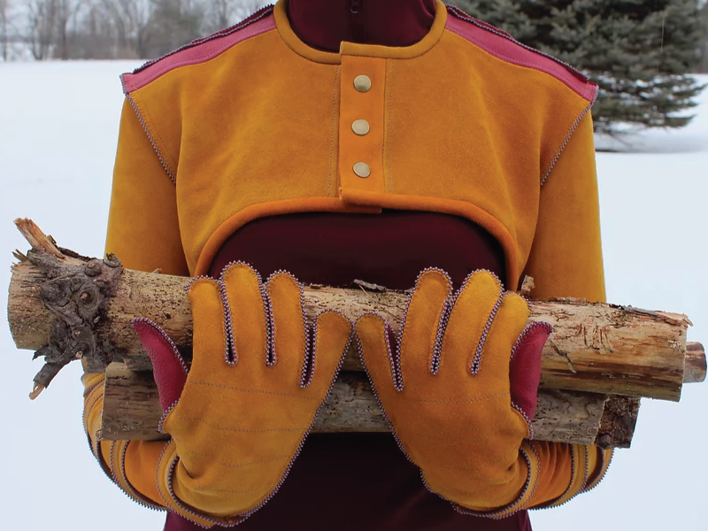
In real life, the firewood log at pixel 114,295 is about fifty-seven centimetres long.
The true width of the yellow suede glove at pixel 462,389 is thirteen centimetres.
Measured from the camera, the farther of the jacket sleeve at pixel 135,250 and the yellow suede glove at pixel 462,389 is the jacket sleeve.
